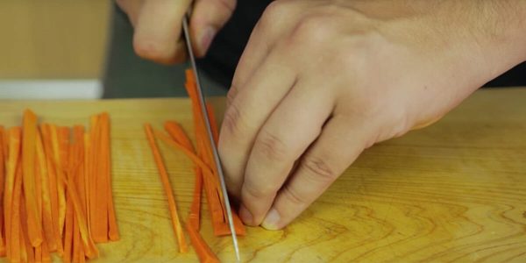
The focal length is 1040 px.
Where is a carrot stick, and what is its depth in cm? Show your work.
Position in the image: (31, 178)
Edges: (27, 110), (34, 245)
Apparent span = sqrt((34 - 27)^2 + (245 - 110)^2) = 135 px
Actual span ≈ 7.5 cm
Distance = focal length * actual span / apparent span = 1040 * 7.5 / 135 = 57.8 cm
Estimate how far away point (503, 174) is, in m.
0.588
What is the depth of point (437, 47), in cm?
53.2
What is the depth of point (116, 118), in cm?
63.5
